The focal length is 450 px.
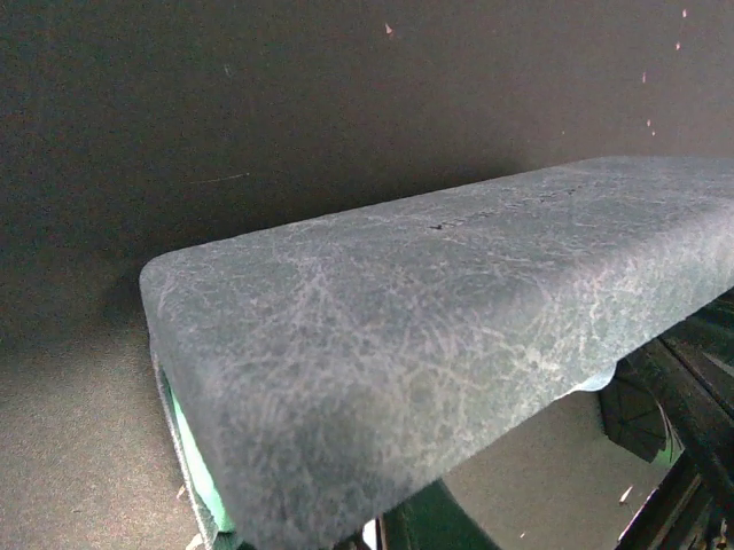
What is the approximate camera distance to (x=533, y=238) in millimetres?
70

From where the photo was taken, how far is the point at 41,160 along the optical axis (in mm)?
90

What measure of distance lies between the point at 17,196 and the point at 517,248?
0.315 ft

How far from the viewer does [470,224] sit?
0.274 ft

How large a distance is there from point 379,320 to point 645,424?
0.215 metres

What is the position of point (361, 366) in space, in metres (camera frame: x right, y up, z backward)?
(-0.001, -0.008, -0.042)

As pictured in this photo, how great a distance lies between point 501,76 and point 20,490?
176 millimetres

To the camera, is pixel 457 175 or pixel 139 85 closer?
pixel 139 85

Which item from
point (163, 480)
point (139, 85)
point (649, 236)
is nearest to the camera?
point (649, 236)

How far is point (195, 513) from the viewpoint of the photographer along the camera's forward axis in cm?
12.2

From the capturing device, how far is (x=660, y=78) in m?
0.200

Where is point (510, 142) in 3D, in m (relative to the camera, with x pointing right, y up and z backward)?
(0.051, 0.048, -0.159)

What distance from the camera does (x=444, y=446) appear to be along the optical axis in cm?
4.7

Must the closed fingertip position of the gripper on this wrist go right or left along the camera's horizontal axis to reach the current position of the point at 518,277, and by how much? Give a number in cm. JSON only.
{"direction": "right", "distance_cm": 1.8}

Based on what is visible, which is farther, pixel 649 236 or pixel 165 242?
pixel 165 242

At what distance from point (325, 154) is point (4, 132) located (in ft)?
0.228

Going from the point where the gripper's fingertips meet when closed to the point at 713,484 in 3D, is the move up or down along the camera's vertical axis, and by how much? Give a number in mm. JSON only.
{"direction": "down", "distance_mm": 24}

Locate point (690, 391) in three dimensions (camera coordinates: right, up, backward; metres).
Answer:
(0.096, -0.034, -0.133)

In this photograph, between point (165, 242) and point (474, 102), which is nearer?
point (165, 242)

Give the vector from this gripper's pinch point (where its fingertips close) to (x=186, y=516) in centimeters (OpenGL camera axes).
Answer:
(-5.0, -3.2, -2.6)

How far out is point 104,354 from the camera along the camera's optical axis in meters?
0.104

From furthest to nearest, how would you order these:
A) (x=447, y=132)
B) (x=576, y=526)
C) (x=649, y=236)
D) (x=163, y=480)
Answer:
(x=576, y=526) → (x=447, y=132) → (x=163, y=480) → (x=649, y=236)

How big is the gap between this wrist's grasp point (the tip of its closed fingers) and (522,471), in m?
0.141

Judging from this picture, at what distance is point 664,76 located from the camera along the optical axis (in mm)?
202

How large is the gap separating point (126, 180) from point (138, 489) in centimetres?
7.7

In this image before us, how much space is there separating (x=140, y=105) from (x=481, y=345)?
0.091 m

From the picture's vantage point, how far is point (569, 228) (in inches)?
2.91
